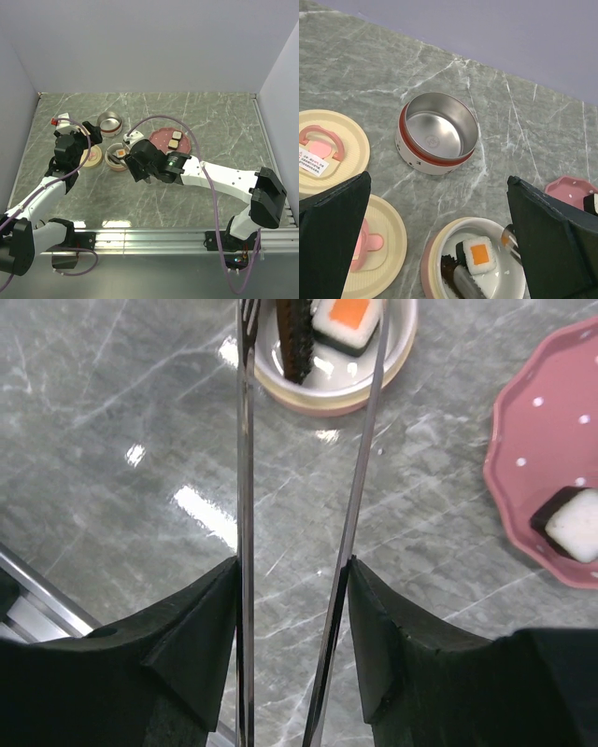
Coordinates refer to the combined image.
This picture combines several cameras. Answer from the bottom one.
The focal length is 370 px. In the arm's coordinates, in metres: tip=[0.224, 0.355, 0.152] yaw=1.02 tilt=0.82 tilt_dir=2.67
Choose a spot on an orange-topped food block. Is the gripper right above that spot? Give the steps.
Orange-topped food block: at (348, 316)
Spot straight below the gripper: (315, 533)
Error right in the image ≈ 0.024 m
Error up in the image ≈ 0.147 m
Image right, in the arm's axes = (cos(yaw), sin(yaw)) = (cos(1.02), sin(1.02)) = (0.523, 0.852)
Image up, in the arm's axes = (-sin(yaw), cos(yaw)) = (-0.852, 0.523)
Move = error right × image right + error up × image up = 0.024 × (0.523, 0.852) + 0.147 × (-0.852, 0.523) = (-0.113, 0.097) m
Target = tip + move = (0.224, 0.355) + (-0.113, 0.097) = (0.111, 0.452) m
Length of the move = √((-0.113)² + 0.097²) = 0.149 m
Lined up (within 0.02 m)? 0.149 ≥ 0.02, so no
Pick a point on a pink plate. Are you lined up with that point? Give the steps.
Pink plate: at (542, 439)
Spot straight below the gripper: (315, 533)
Error right in the image ≈ 0.165 m
Error up in the image ≈ 0.071 m
Image right, in the arm's axes = (cos(yaw), sin(yaw)) = (cos(1.02), sin(1.02)) = (0.523, 0.852)
Image up, in the arm's axes = (-sin(yaw), cos(yaw)) = (-0.852, 0.523)
Move = error right × image right + error up × image up = 0.165 × (0.523, 0.852) + 0.071 × (-0.852, 0.523) = (0.026, 0.178) m
Target = tip + move = (0.224, 0.355) + (0.026, 0.178) = (0.250, 0.533) m
Length of the move = √(0.026² + 0.178²) = 0.180 m
Lined up (within 0.02 m)? 0.180 ≥ 0.02, so no
